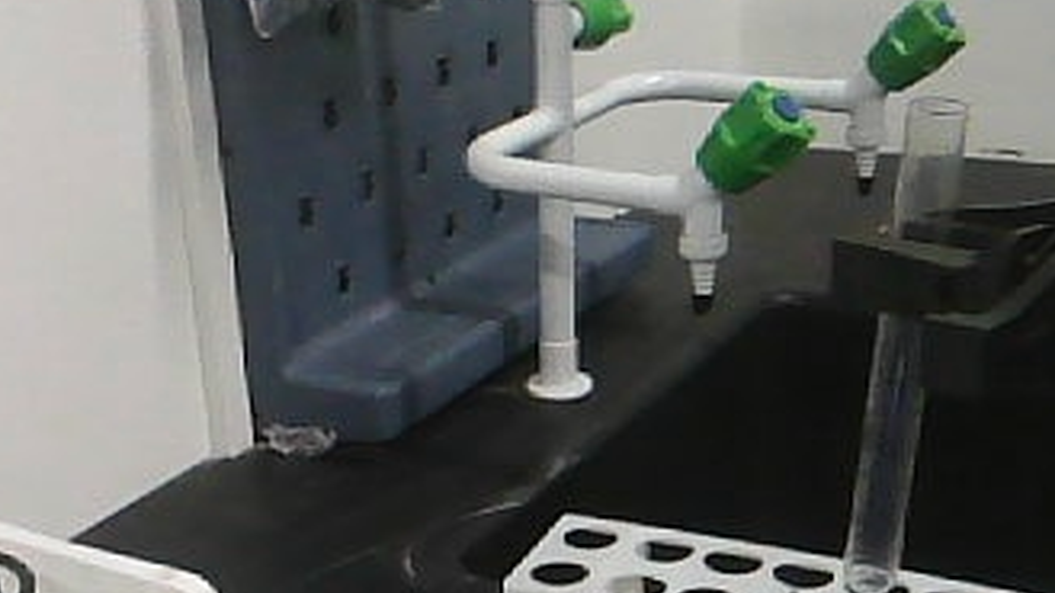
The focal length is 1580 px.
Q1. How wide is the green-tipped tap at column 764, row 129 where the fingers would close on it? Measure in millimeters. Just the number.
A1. 56

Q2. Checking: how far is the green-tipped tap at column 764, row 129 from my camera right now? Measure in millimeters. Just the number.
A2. 785

